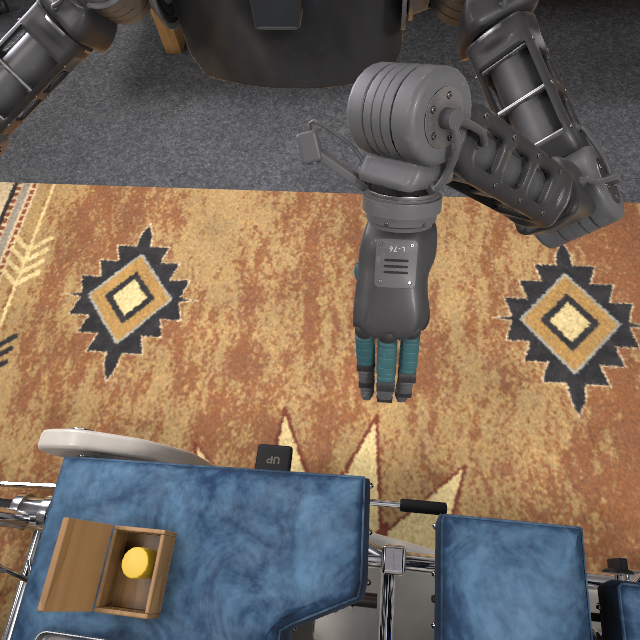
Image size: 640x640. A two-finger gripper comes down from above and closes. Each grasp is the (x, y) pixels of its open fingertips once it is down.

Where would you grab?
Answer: [[134, 630], [141, 597]]

